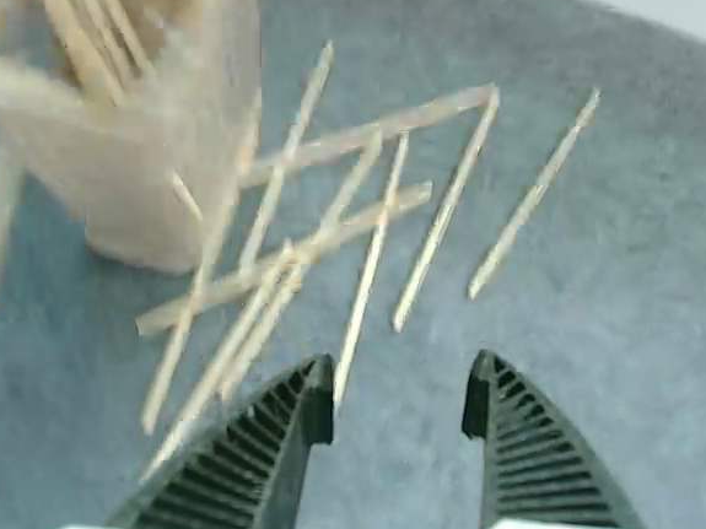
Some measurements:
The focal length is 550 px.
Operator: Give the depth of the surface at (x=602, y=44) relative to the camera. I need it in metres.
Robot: 0.477 metres
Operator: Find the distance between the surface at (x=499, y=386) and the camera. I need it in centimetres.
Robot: 11.5 centimetres
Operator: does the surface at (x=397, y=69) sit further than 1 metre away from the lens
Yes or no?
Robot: No
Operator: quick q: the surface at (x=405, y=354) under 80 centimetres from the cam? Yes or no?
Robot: Yes
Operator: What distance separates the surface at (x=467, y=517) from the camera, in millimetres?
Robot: 301 millimetres
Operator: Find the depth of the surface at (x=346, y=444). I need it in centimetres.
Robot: 31.4 centimetres
